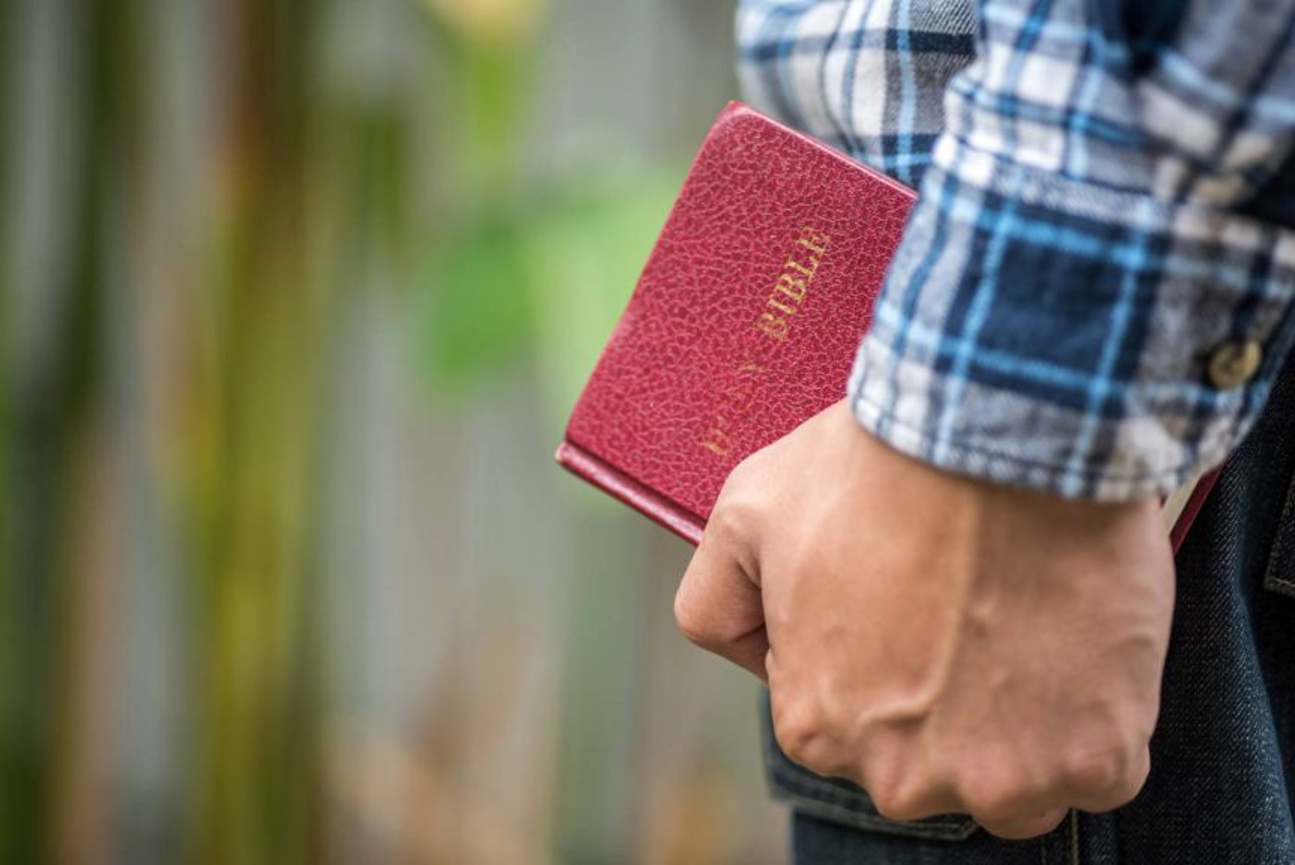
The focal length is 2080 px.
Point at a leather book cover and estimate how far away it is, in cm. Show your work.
Position in the image: (738, 319)
Edges: (625, 499), (837, 152)
Size in pixels = √((837 − 625)² + (499 − 152)²) = 407 px
Physical size ≈ 9.5 cm
Depth = focal length × physical size / size in pixels = 2080 × 9.5 / 407 = 48.6 cm
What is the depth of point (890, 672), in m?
0.419
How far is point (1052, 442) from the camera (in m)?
0.401
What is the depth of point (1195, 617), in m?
0.464
